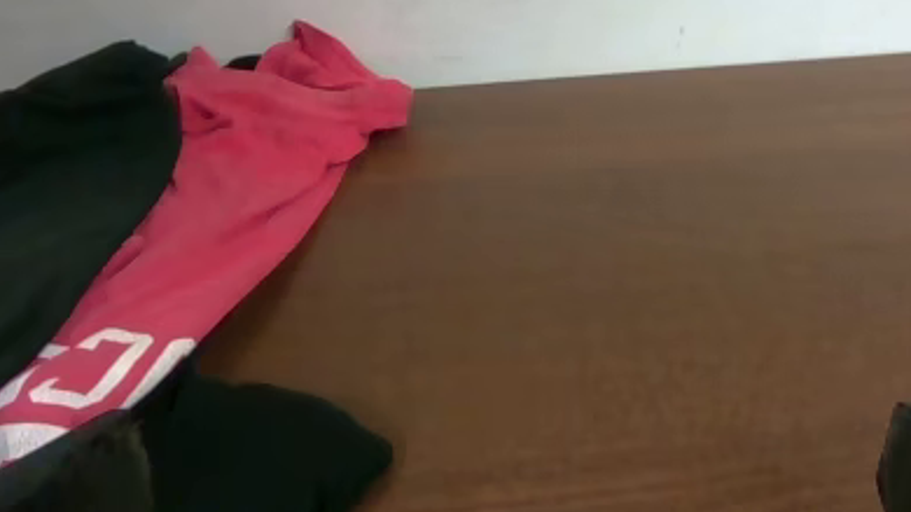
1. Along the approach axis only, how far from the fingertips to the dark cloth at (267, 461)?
5.4 inches.
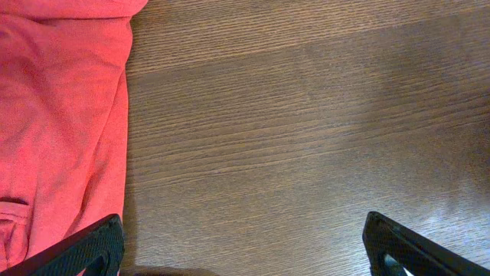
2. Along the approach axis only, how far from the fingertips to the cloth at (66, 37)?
5.7 inches.
